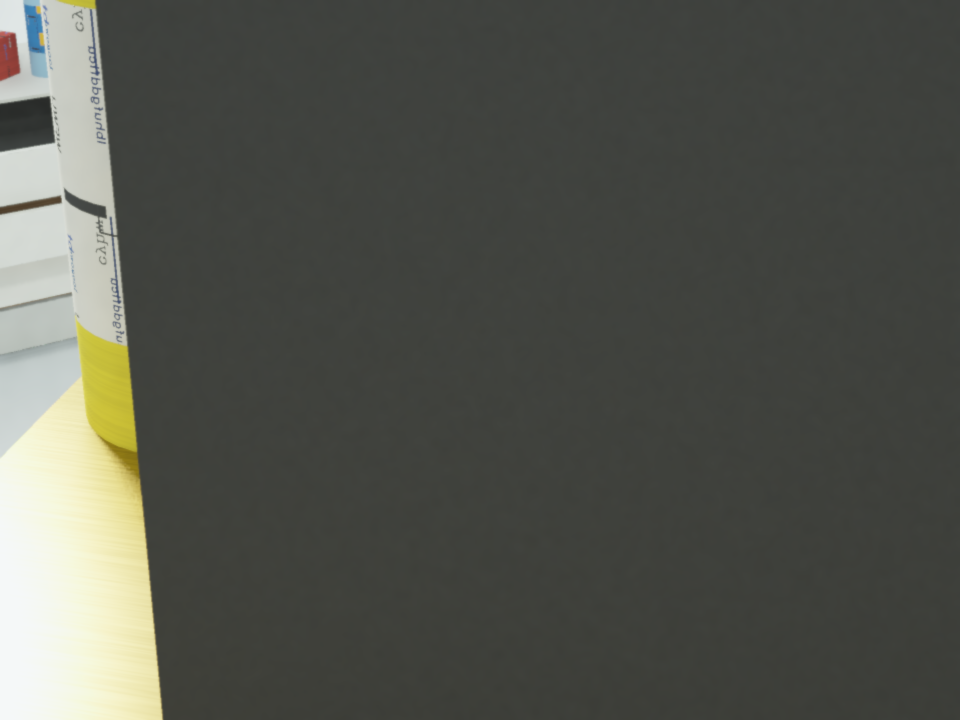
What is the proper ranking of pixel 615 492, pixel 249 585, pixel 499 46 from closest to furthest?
pixel 499 46, pixel 615 492, pixel 249 585

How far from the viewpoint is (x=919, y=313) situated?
28.8 centimetres

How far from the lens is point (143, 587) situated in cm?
44.7

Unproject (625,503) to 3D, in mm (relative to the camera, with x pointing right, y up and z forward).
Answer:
(31, -30, 321)

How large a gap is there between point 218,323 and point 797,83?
0.13 meters

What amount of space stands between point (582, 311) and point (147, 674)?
0.18 m

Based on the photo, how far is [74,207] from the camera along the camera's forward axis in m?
0.49

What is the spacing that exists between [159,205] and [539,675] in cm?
13.4

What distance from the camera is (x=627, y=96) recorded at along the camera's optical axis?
282mm

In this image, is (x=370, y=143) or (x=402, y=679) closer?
(x=370, y=143)

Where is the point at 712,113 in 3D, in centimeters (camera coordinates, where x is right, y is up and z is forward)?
(4.3, 4.5, 28.0)

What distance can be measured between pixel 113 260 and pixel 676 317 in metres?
0.24

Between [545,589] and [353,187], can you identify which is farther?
[545,589]

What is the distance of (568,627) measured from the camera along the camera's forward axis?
1.111ft

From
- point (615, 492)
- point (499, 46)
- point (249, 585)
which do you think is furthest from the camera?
point (249, 585)

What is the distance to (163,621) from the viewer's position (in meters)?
0.36

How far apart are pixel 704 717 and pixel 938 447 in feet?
0.28

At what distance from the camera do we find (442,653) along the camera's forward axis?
350 mm

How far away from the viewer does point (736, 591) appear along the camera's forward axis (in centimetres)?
32.5

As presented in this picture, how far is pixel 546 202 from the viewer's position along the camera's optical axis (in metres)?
0.29

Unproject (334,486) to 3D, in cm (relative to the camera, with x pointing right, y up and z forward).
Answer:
(-3.2, -2.8, 33.6)

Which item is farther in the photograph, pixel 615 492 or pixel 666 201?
pixel 615 492

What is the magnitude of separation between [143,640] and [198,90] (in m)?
0.18
